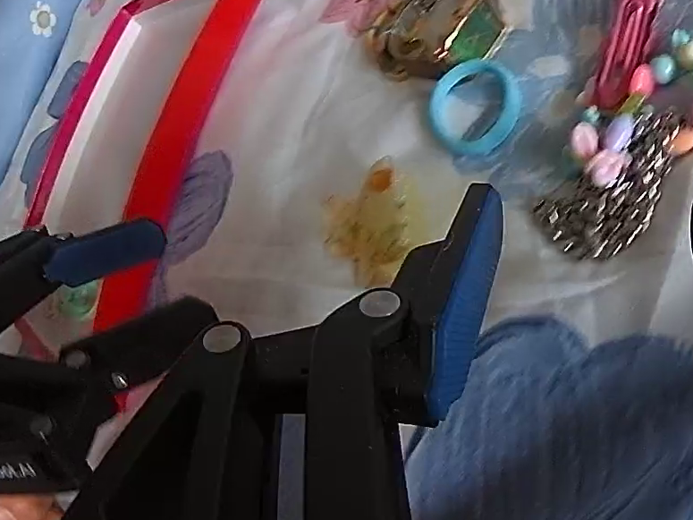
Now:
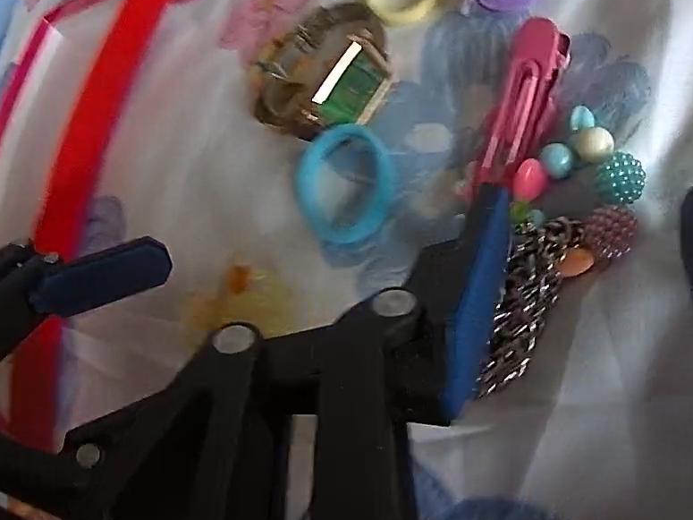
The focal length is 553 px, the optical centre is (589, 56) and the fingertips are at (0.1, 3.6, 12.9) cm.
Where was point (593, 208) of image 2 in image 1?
out of view
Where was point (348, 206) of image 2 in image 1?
[477, 125]
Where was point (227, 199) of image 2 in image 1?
[350, 134]
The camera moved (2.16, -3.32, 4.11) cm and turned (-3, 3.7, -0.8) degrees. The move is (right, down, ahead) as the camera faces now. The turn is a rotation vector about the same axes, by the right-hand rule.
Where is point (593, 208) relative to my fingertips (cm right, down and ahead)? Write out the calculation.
Match in image 1: out of view, so can't triangulate
Depth: about 13.6 cm
Right of the camera = (x - centre x) * depth / focal length = (593 - 589) * 13.6 / 553 = 0.1 cm
Down from the camera = (y - centre y) * depth / focal length = (208 - 56) * 13.6 / 553 = 3.7 cm
Offset = (right, down, depth) - fingertips = (0.1, 3.7, 13.6) - (0.1, 3.6, 12.9) = (0.0, 0.1, 0.7) cm
Would the fingertips close on that exact spot? maybe
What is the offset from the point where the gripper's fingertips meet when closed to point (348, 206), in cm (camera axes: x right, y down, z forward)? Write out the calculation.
Match in image 1: (477, 125)
Lens distortion: too large to triangulate
Depth: about 15.9 cm
Right of the camera: about -7.7 cm
Down from the camera: about 4.8 cm
Offset = (right, down, depth) - fingertips = (-7.7, 4.8, 15.9) - (0.1, 3.6, 12.9) = (-7.8, 1.2, 3.0) cm
Would the fingertips close on that exact spot? no
